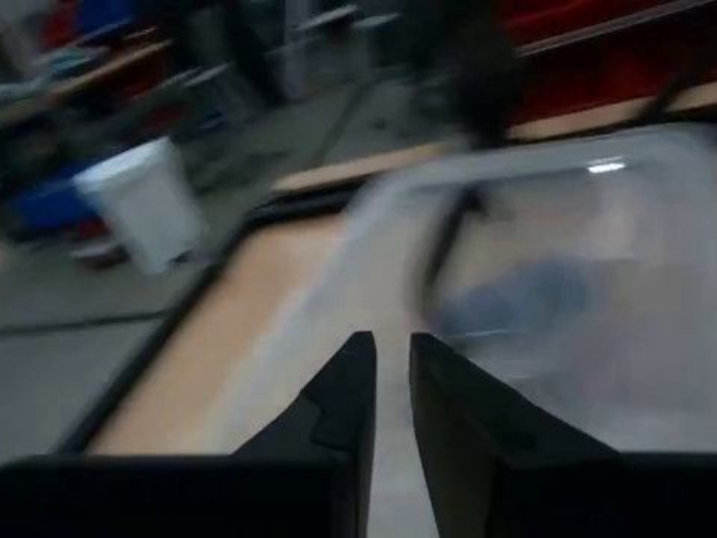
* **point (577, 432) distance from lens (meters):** 0.06
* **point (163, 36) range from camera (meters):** 3.92
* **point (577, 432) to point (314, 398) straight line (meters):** 0.04
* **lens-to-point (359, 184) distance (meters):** 0.71
